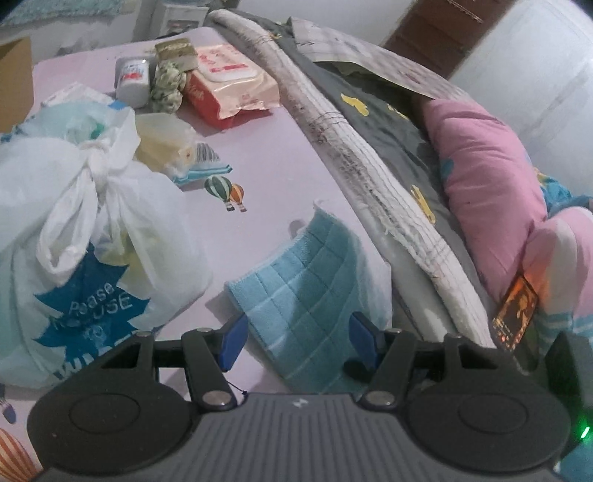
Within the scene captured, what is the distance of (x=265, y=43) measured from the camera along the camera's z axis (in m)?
0.40

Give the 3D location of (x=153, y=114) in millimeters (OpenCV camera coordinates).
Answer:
(-149, -140, 225)

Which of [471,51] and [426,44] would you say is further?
[426,44]

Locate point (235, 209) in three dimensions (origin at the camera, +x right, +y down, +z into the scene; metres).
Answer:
(-0.066, -0.044, 0.271)

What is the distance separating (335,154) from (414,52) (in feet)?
8.61

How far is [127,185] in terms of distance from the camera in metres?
0.14

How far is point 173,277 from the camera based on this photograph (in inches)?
6.13

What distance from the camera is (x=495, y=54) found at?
1.48 metres

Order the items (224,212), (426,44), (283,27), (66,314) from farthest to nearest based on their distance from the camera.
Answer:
(426,44) > (283,27) > (224,212) > (66,314)

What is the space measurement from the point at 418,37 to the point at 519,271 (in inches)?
105.81

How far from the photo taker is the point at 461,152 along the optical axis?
0.42 meters

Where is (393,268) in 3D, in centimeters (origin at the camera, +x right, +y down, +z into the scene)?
(11.1, 1.9, 32.0)

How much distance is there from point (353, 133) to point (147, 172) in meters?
0.30

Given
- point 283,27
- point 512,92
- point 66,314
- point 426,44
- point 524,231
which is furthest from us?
point 426,44

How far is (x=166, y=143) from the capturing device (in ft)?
0.72

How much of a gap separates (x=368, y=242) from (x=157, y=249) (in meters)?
0.23

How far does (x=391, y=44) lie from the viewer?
2085mm

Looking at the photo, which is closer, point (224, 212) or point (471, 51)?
point (224, 212)

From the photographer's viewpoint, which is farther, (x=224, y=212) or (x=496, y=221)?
(x=496, y=221)

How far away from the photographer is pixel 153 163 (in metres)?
0.22

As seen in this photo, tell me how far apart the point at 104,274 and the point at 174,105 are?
0.825ft

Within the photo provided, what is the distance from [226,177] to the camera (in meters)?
0.28

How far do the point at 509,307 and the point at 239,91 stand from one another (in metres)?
0.51
